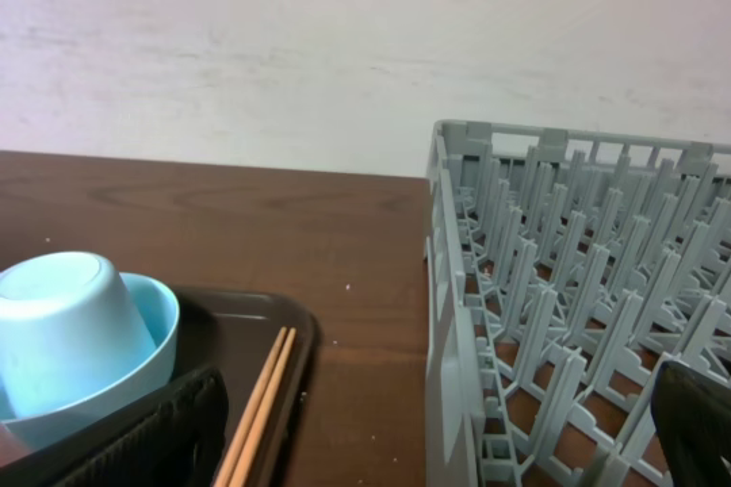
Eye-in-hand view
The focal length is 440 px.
> To slide the wooden chopstick at <238, 438> to the nearest side edge of the photo, which way should it move, left or right?
left
> Suppose another picture is butted against this photo's left edge. Is the small light-blue bowl at <41, 430> nearer that shared border than the opposite edge?
yes
